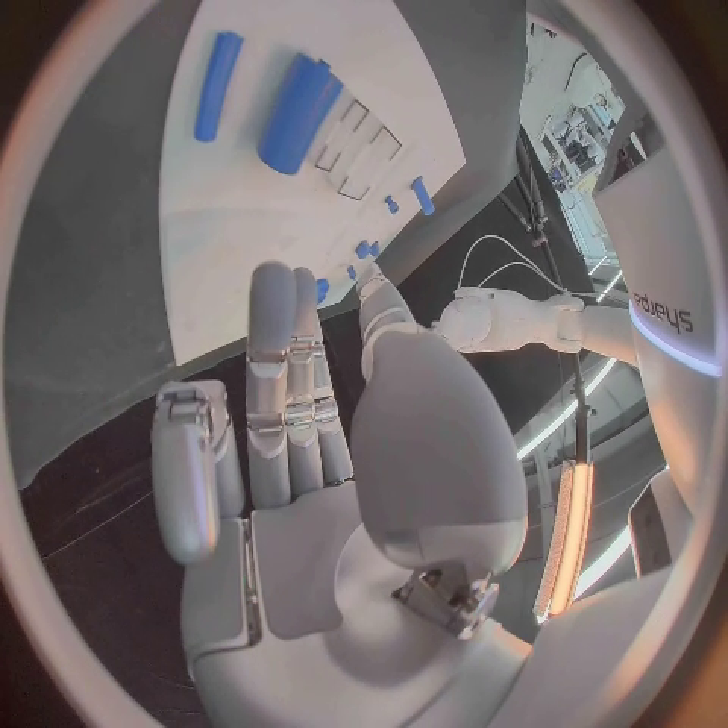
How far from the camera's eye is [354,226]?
265mm

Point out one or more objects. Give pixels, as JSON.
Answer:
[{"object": "cylinder", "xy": [299, 114]}]

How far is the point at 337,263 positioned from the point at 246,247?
0.177 metres

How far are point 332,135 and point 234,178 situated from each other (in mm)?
78

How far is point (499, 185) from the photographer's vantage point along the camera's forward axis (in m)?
0.428

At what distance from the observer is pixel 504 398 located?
91.4 cm

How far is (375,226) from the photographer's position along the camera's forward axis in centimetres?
29.5

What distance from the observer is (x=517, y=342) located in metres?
0.353

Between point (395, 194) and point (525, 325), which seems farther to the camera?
point (525, 325)

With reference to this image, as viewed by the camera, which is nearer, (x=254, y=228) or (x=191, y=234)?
(x=191, y=234)

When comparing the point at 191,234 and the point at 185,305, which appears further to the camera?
the point at 185,305

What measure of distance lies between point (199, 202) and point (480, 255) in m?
0.790

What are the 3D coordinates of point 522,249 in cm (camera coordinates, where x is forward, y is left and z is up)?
(53.9, -58.7, 32.2)

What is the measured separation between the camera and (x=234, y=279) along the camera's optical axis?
0.665 feet

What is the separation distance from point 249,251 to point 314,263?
117mm

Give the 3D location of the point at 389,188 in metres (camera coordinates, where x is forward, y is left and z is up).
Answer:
(0.227, -0.042, 0.181)

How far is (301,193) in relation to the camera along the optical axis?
0.537 feet

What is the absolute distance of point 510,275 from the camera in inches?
23.10
